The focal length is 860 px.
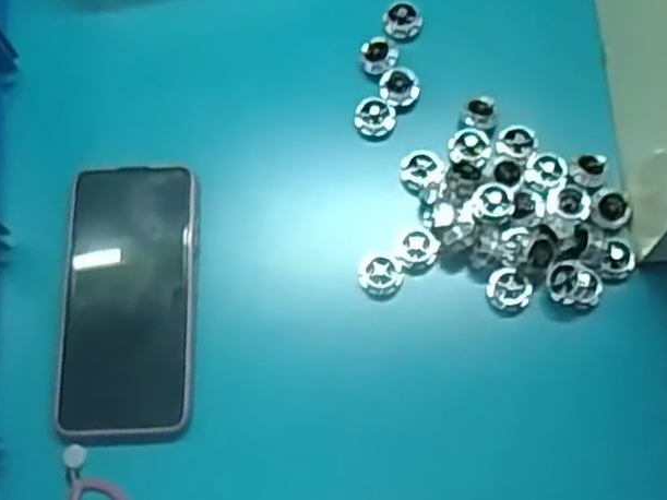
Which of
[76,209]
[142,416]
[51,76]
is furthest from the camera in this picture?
[51,76]

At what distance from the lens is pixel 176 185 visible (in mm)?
564

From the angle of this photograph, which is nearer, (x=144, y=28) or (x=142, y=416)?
(x=142, y=416)

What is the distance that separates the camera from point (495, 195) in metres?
0.531

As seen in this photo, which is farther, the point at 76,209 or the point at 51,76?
the point at 51,76

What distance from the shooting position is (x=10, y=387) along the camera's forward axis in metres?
0.532

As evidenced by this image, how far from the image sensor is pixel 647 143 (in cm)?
56.1

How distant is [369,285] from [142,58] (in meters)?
0.261

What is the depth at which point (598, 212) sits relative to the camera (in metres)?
0.537

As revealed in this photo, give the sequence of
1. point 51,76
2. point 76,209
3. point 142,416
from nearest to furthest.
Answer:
1. point 142,416
2. point 76,209
3. point 51,76

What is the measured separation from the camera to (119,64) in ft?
2.115

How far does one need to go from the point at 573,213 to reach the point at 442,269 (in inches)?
3.55

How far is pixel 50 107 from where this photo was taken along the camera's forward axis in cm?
61.5

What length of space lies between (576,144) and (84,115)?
34.8 centimetres

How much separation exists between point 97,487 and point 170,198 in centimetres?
18.3

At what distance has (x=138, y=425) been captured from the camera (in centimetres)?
50.7

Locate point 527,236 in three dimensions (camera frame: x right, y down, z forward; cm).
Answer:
(12.2, -0.9, 53.3)

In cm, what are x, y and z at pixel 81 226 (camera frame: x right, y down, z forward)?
(-16.2, -1.5, 55.8)

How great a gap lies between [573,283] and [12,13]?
1.459ft

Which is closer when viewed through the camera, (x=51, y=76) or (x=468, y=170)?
(x=468, y=170)

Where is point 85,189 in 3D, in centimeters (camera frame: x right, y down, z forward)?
(-16.2, -4.0, 56.9)

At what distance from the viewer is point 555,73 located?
610 millimetres

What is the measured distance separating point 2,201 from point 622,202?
0.399 m
